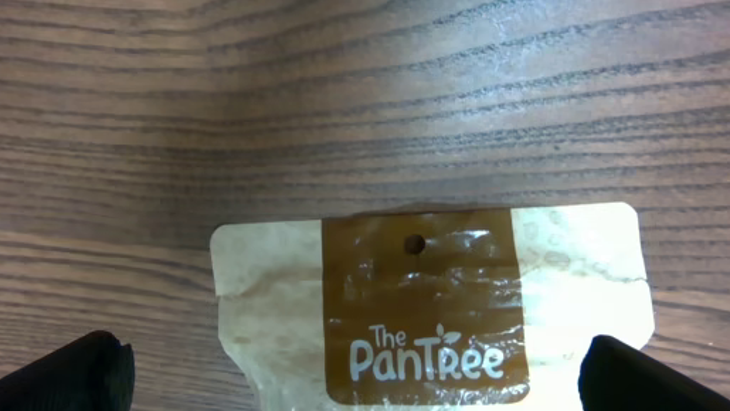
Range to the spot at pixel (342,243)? 0.171 meters
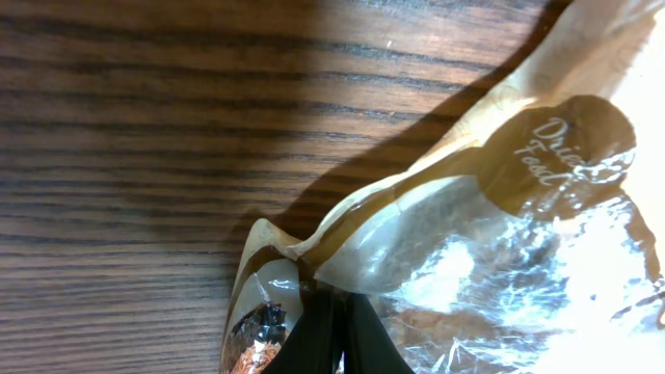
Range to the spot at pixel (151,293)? 0.087 meters
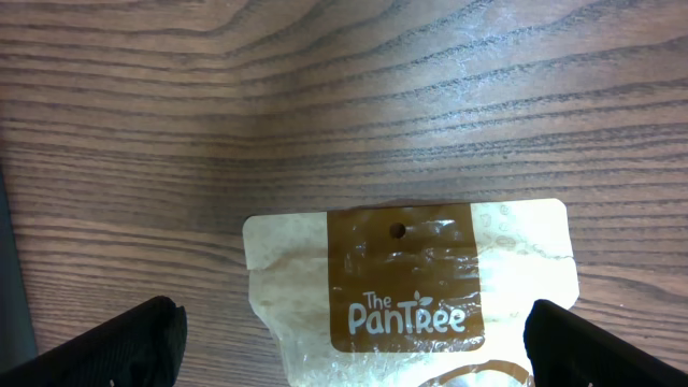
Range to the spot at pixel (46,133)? 0.175 meters
